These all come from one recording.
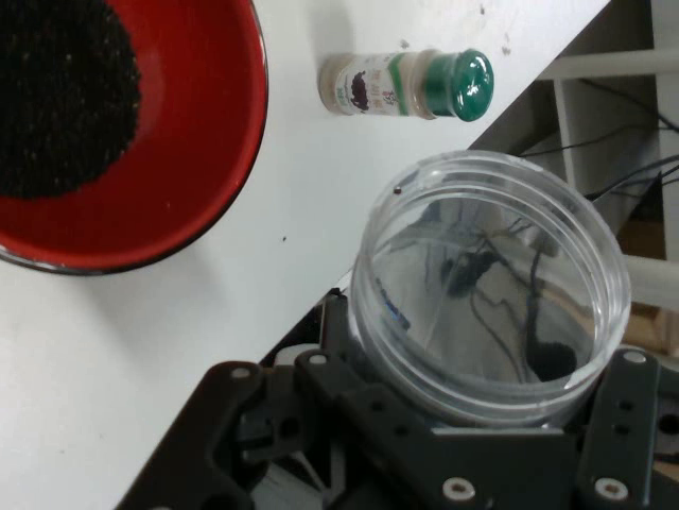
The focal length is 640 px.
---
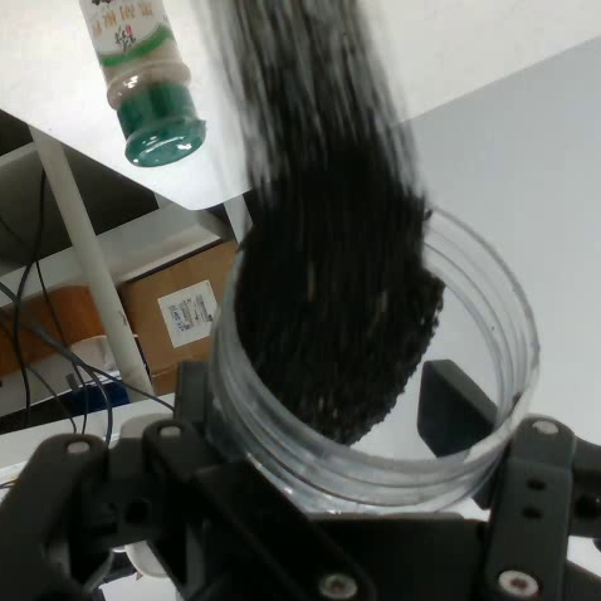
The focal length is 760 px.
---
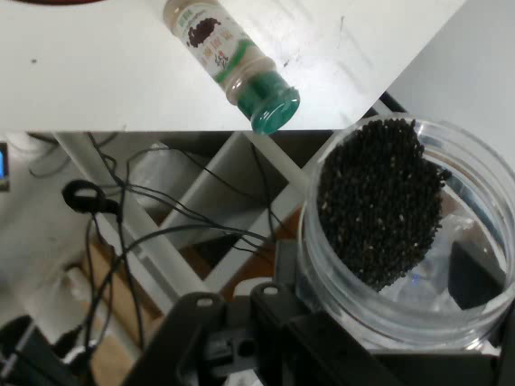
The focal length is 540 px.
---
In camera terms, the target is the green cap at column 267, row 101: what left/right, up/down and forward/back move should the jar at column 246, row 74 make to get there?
Right: 1.3 cm, then down: 1.7 cm, then back: 0.6 cm.

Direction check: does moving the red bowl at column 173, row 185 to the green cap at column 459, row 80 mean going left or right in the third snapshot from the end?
Right.

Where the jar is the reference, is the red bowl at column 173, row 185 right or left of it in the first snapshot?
Left.

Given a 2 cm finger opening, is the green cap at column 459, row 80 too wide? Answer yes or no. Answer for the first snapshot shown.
Yes.

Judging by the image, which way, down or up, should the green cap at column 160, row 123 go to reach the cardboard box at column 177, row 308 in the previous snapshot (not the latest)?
Down.

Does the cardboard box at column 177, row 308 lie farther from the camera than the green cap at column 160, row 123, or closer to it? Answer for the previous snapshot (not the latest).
Farther.

